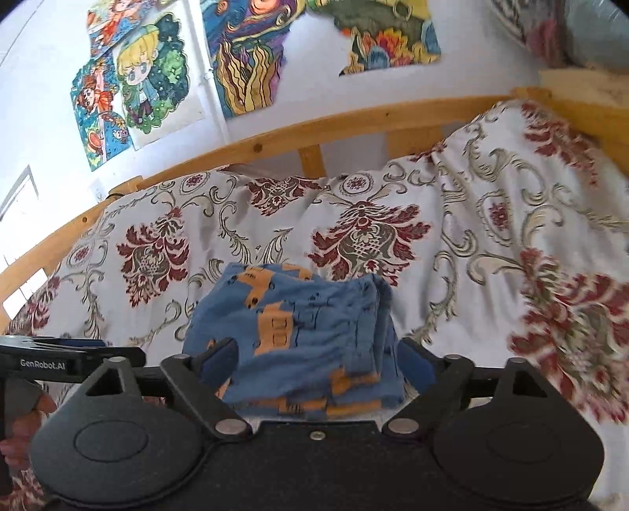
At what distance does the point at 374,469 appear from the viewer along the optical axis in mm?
44

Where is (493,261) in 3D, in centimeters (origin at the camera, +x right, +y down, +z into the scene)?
(19.9, -1.1, 29.3)

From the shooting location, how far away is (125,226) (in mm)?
470

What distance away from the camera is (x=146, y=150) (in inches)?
27.37

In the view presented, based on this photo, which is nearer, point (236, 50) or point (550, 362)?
point (550, 362)

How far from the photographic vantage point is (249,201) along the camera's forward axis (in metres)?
0.556

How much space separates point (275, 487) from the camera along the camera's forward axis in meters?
0.040

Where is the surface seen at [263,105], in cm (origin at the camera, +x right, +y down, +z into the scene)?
(-12.9, -39.0, 60.9)

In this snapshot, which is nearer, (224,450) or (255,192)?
(224,450)

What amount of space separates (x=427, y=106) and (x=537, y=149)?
275 mm

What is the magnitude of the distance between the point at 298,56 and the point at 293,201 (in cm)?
36.0

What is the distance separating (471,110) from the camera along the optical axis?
483 millimetres

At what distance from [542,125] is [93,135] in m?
1.169

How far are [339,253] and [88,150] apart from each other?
3.136 ft

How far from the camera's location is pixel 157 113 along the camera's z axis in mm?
634

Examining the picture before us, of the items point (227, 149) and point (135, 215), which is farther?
point (227, 149)

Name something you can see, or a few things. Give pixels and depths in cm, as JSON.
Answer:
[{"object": "pants", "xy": [307, 334], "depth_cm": 26.9}]

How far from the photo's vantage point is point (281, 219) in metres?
0.503
